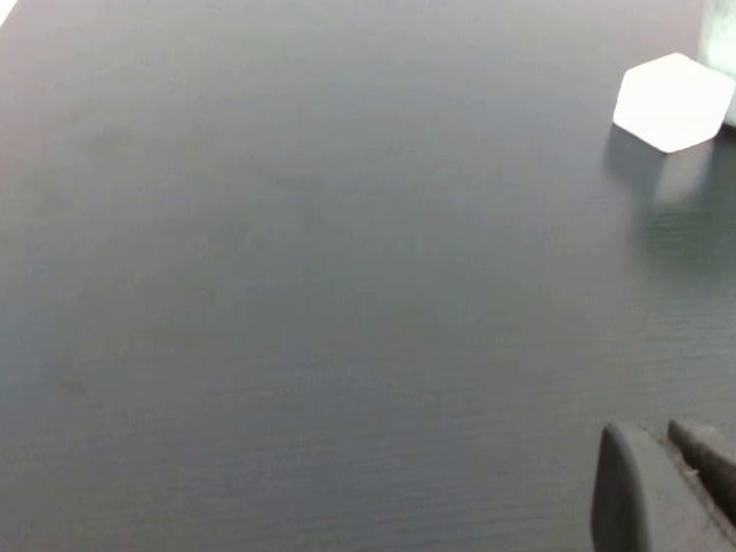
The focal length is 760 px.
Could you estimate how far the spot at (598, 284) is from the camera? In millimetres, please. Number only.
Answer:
271
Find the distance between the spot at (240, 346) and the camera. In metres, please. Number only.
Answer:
0.244
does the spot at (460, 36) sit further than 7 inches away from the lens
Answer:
Yes
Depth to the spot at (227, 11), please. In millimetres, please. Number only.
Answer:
462
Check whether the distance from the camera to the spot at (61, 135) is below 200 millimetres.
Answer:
No
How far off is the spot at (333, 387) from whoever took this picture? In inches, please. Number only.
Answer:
9.1
